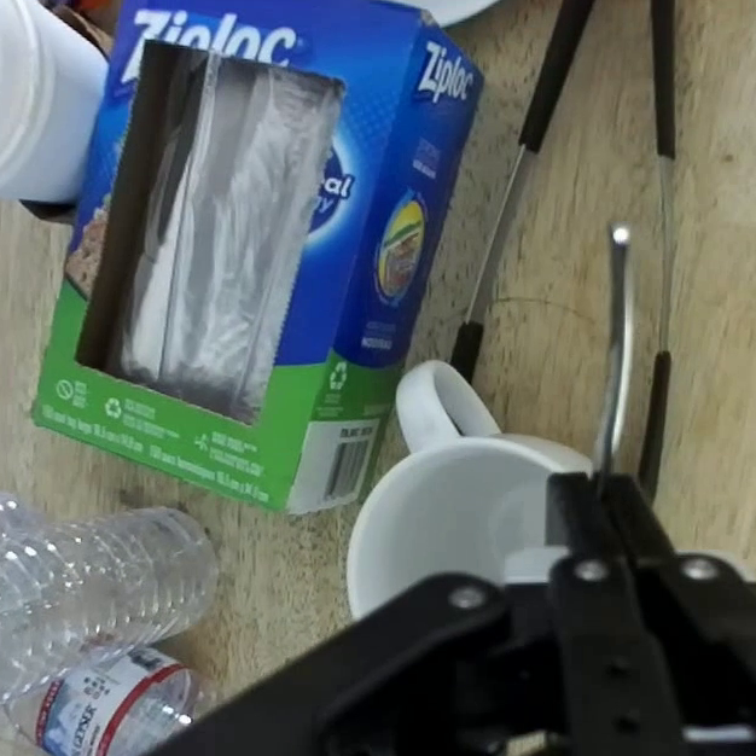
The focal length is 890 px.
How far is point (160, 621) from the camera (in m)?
0.407
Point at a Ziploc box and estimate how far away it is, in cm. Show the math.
Location: (285, 461)
Opposite edges: (82, 193), (425, 279)
Size in pixels = √((425 - 82)² + (279 - 193)²) = 354 px
Real size ≈ 14.8 cm
Distance from the camera = focal length × real size / size in pixels = 890 × 14.8 / 354 = 37.2 cm
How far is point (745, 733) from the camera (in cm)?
9.7
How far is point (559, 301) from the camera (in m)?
0.391
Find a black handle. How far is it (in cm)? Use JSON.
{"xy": [553, 63], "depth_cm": 37.6}
